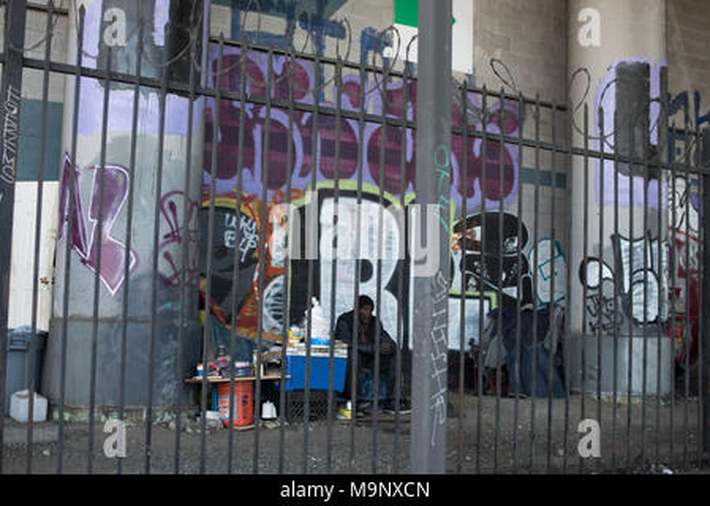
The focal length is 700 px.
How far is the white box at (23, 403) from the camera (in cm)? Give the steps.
Edge pixels: (9, 406), (47, 406)
Real span ~ 36.2 cm
Apparent span = 47 - 9 = 38 px
Depth = focal length * real span / apparent span = 700 * 36.2 / 38 = 666.8 cm
